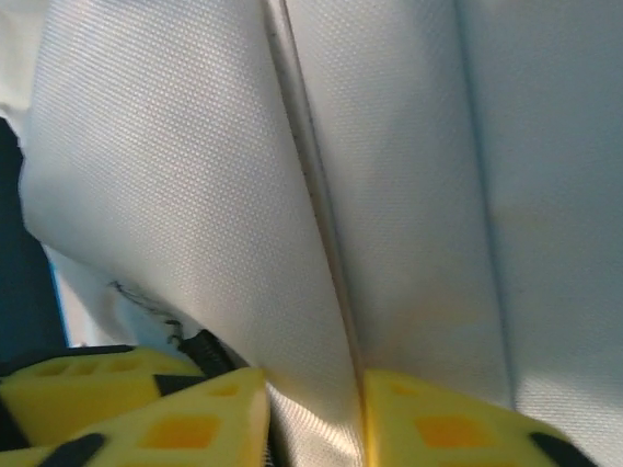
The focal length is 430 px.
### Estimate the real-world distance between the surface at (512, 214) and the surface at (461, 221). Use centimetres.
approx 0.9 centimetres

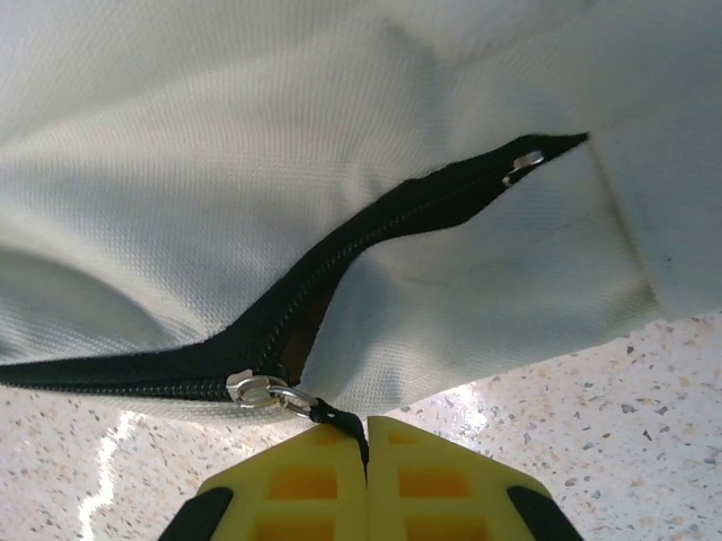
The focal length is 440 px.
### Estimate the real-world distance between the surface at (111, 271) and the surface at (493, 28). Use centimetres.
approx 12.5 centimetres

